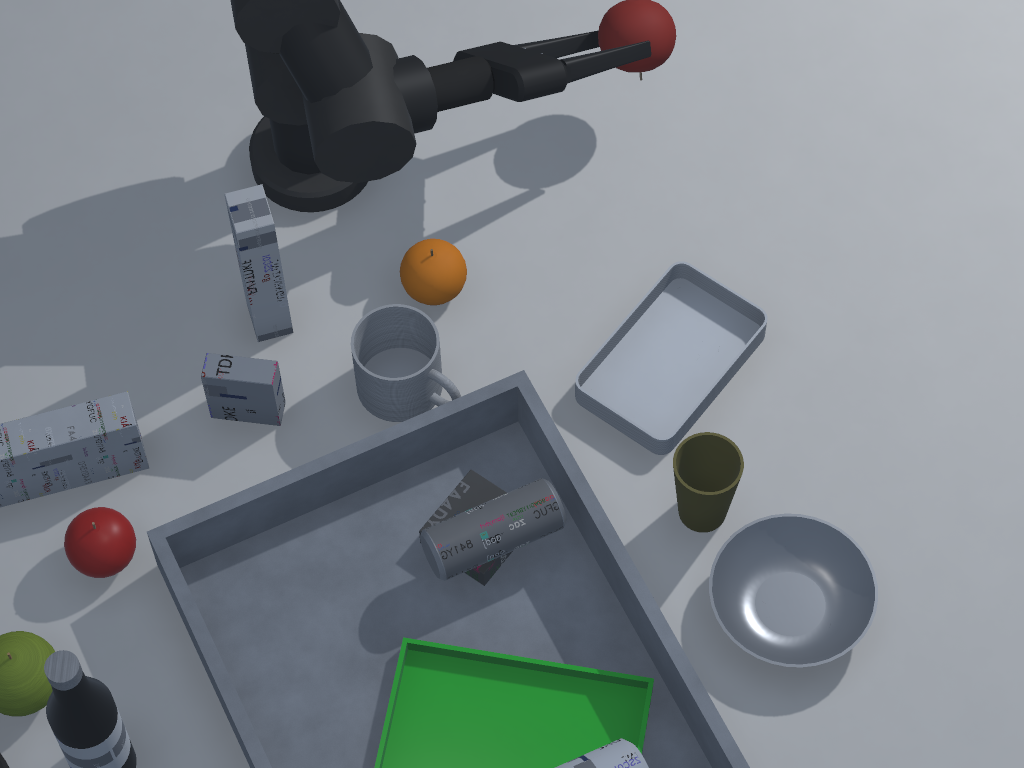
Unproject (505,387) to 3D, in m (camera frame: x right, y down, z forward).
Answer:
(-0.006, 0.003, 2.371)

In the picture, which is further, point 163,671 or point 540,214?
point 540,214

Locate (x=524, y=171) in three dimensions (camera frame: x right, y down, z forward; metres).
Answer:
(0.013, -0.228, 2.588)

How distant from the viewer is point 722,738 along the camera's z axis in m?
2.187

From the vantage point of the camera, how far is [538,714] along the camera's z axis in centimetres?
227.4

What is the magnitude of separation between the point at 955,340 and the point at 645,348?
0.318 meters

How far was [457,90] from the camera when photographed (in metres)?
2.408

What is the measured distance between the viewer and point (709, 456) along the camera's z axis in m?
2.342

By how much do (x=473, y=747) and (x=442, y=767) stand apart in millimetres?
35

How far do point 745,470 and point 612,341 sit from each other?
0.626 ft

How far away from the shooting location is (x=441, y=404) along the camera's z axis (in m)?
2.420

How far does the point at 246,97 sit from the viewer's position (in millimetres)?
2641

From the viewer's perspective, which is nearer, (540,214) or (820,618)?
(820,618)

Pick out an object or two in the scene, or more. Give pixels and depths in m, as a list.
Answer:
- mug [398, 363]: 2.468 m
- tray [670, 357]: 2.469 m

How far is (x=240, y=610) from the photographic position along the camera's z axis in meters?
2.334

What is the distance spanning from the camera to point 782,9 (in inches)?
106.01

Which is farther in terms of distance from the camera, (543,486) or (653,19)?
(653,19)

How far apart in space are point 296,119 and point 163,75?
0.289 m
